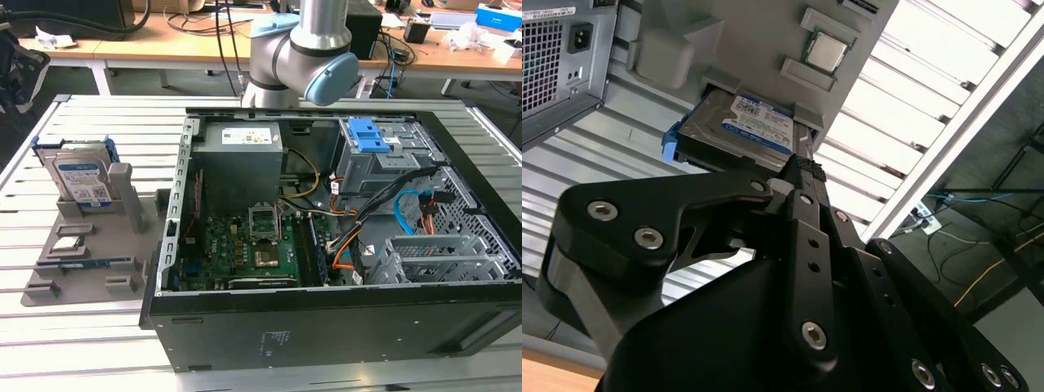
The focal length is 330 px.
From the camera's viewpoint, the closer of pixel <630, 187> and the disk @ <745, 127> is pixel <630, 187>.
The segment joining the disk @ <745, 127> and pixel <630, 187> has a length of seven inches.
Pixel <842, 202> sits seventeen inches from the camera.
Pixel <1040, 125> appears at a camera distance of forty-seven inches.
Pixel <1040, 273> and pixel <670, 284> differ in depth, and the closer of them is pixel <670, 284>.
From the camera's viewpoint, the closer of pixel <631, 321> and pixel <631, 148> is pixel <631, 321>.
